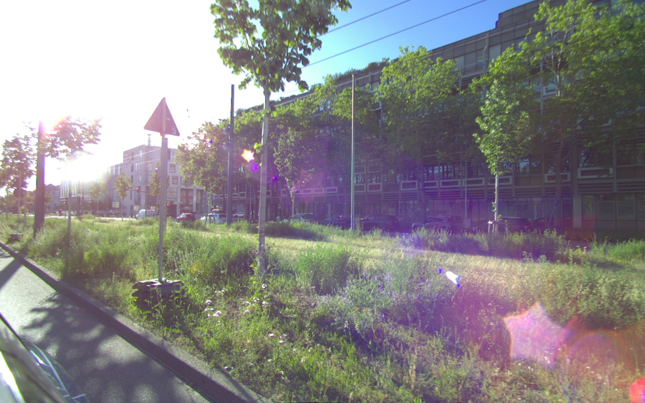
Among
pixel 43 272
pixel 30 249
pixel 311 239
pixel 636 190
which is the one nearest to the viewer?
pixel 43 272

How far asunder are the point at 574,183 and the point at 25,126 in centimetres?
3870

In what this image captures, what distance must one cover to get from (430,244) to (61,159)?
44.2 ft

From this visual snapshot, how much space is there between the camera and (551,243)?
32.2 ft

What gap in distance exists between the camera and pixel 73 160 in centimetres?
1150

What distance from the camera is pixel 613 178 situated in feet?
88.5

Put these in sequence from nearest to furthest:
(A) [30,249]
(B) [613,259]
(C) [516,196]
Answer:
(B) [613,259] < (A) [30,249] < (C) [516,196]

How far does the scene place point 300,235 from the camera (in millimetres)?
16661

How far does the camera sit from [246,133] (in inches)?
1781

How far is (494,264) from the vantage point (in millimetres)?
7815

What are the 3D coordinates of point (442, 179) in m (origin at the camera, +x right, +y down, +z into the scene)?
(15.56, -2.50, 41.81)

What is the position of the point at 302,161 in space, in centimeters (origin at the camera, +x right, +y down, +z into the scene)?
(-90, -228, 2010)

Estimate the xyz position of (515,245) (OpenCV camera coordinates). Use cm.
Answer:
(631, 140, 1070)

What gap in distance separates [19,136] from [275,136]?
25628mm

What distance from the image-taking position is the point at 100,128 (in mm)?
12391

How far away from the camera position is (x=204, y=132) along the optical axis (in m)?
48.7

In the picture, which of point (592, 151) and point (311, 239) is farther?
point (592, 151)

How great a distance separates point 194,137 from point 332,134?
26.4 metres

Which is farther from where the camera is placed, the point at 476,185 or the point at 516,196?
the point at 476,185

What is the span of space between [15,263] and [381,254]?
405 inches

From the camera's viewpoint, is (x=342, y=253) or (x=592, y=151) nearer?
(x=342, y=253)

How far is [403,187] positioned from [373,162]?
205 inches

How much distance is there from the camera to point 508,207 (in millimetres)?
41380
